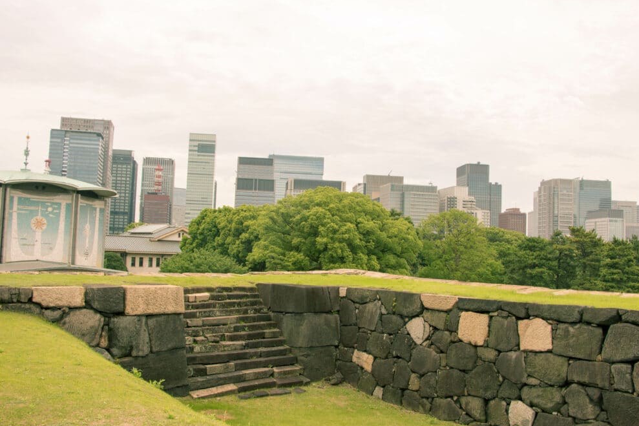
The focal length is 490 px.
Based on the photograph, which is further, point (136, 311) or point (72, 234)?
point (72, 234)

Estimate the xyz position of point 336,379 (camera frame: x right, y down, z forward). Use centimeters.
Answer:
(35, 337, 990)

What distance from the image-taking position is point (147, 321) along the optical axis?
746cm

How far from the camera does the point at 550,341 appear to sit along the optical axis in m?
6.67

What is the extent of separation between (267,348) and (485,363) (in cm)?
422

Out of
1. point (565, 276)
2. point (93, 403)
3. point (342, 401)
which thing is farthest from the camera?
point (565, 276)

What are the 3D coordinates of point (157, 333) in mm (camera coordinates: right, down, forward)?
(-2510, 1879, 7527)

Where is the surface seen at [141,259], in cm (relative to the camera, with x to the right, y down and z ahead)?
(-2388, 627, 6510)

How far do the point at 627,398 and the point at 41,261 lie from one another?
1209 inches

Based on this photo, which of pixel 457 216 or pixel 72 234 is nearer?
pixel 72 234

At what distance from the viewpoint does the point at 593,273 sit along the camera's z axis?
35799 mm

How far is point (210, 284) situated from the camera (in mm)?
10802

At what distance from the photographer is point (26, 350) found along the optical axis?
491 centimetres

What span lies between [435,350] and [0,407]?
6.45 meters

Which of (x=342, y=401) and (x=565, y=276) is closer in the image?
(x=342, y=401)

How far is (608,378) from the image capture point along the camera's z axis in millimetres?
6061

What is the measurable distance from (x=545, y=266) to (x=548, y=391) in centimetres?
3342

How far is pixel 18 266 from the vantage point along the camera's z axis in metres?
27.3

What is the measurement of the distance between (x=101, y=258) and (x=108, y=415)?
31.8 meters

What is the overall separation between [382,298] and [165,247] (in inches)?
2434

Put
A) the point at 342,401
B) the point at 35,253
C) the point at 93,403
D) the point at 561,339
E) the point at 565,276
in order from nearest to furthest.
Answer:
the point at 93,403
the point at 561,339
the point at 342,401
the point at 35,253
the point at 565,276

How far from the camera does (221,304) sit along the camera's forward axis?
10245 mm

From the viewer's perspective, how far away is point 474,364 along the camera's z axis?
24.9ft
